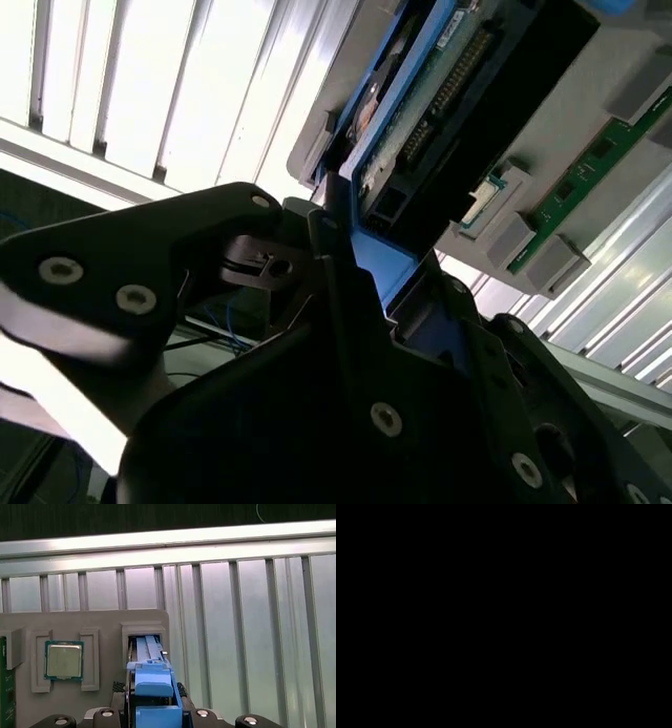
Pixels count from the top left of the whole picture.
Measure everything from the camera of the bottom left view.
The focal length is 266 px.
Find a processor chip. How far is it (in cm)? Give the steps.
Position in the image: (64, 660)
Opposite edges: (63, 680), (64, 641)
Size in pixels = √((64 - 63)² + (680 - 641)²) = 39 px
Real size ≈ 3.6 cm
Distance from the camera = focal length × real size / size in pixels = 266 × 3.6 / 39 = 24.6 cm
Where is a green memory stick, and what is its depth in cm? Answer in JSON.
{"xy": [3, 683], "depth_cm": 24.2}
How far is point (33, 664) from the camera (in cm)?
25.2
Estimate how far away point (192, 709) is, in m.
0.116
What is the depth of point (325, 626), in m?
0.281
